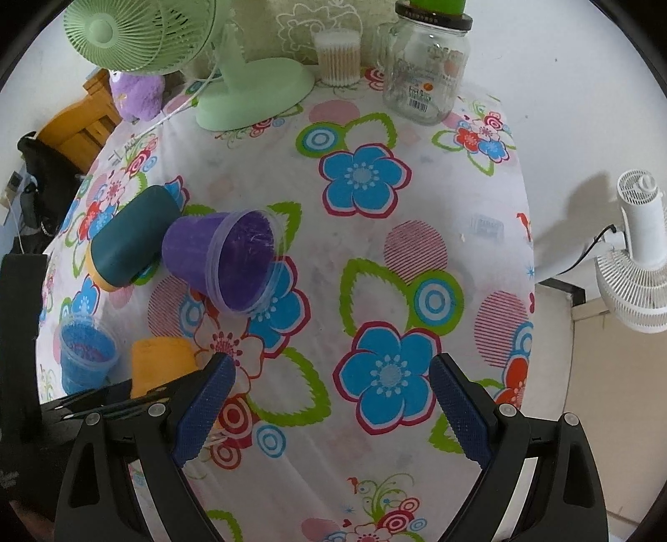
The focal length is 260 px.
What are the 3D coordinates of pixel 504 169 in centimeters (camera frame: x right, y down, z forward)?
(19.4, -13.0, 21.9)

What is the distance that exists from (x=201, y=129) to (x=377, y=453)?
418mm

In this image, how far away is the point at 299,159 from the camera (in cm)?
23.7

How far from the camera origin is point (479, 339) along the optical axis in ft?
0.590

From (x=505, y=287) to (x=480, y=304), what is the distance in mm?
32

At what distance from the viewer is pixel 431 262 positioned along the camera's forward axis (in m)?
0.199

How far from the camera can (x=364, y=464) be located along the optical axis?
163 mm

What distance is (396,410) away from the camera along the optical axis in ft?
0.565

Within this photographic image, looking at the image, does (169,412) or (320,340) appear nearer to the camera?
(169,412)

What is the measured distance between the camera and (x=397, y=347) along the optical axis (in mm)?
185

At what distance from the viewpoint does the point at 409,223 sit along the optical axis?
0.209 m

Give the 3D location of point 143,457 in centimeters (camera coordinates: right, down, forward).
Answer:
(-5.1, 4.7, 4.4)

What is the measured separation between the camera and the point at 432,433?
164 millimetres

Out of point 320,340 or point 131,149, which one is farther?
point 131,149

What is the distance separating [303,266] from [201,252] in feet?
0.280

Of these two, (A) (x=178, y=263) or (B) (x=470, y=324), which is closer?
(A) (x=178, y=263)

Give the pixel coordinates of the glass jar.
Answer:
[425,71]

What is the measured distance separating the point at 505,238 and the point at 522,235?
26mm
